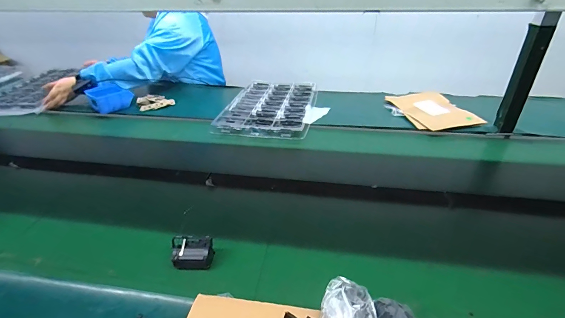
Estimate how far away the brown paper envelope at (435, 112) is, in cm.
103.8
